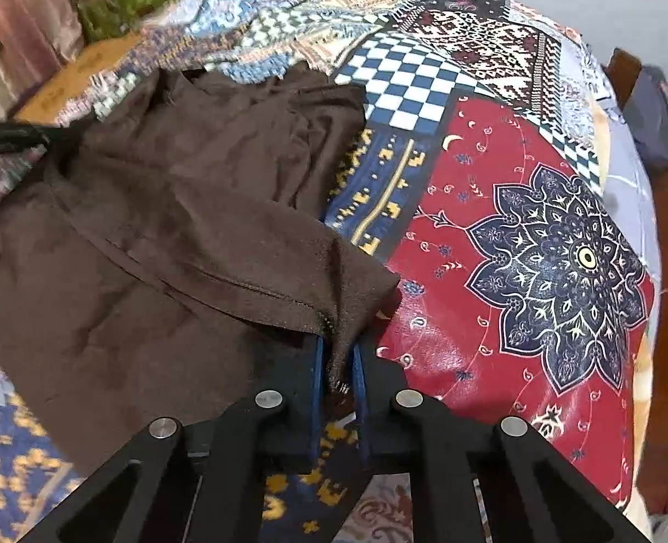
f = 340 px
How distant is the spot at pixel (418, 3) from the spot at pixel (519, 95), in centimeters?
25.4 centimeters
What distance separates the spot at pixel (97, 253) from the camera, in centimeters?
16.0 centimeters
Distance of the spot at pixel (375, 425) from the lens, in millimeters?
74 millimeters
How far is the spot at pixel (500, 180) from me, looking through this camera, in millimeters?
161 millimeters
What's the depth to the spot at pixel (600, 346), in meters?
0.108 meters
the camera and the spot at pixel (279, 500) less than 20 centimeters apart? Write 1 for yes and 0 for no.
1
